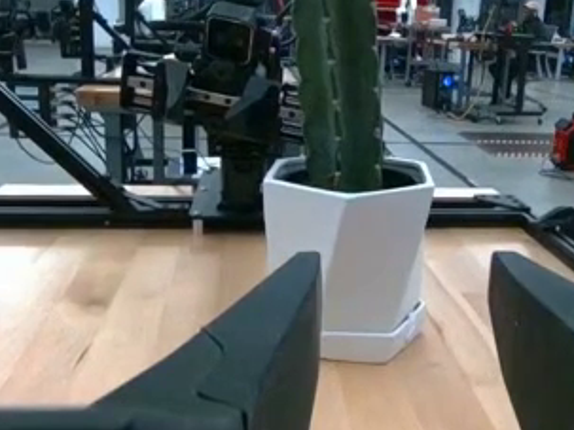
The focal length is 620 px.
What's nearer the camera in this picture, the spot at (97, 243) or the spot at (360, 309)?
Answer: The spot at (360, 309).
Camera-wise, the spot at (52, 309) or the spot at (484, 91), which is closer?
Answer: The spot at (52, 309).
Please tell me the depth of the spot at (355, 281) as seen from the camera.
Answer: 45 cm.
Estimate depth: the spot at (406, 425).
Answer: 40 cm.
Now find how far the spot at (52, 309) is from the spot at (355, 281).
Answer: 28 cm.
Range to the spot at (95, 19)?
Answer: 243 cm.
